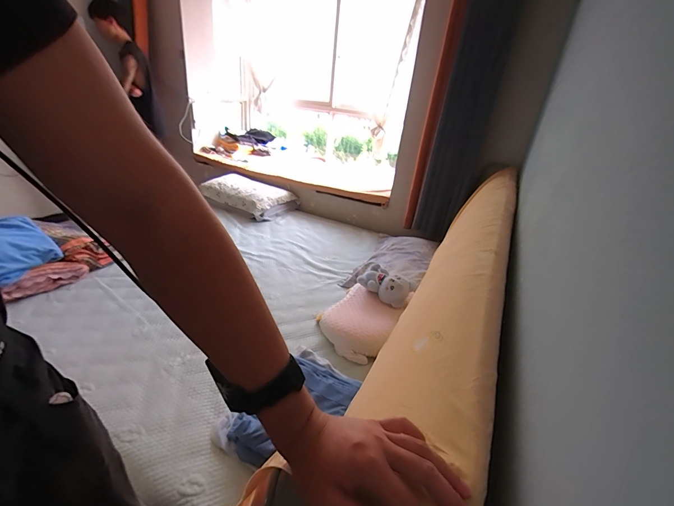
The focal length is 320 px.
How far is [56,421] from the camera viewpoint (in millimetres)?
468

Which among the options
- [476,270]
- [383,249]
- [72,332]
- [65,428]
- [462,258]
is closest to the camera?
[65,428]

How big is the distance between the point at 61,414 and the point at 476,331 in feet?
2.105

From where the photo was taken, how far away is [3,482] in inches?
14.83

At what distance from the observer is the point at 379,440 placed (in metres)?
0.308

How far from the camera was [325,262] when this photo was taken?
201.8cm

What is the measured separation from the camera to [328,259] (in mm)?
2039

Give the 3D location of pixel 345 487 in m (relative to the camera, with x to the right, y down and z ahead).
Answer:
(0.007, 0.205, 0.283)

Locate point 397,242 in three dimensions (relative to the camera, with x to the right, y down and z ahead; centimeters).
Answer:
(40.7, -6.9, 216.0)

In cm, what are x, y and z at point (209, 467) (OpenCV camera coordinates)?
(-34.7, 58.1, 87.8)

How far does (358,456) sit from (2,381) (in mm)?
464

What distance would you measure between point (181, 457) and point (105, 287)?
40.02 inches

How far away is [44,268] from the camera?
4.692 ft

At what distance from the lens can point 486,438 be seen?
14.64 inches

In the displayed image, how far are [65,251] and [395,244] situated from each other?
175.9cm

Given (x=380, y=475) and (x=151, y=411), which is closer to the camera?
(x=380, y=475)

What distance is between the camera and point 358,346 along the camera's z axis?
1.265 metres

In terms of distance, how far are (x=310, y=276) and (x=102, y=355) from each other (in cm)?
101.4

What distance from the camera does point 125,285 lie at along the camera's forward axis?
5.115ft

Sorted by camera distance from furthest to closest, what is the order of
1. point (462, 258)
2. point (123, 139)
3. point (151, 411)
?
1. point (151, 411)
2. point (462, 258)
3. point (123, 139)

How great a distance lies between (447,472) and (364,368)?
0.991 m

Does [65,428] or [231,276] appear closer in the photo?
[231,276]

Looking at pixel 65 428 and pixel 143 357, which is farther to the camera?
pixel 143 357
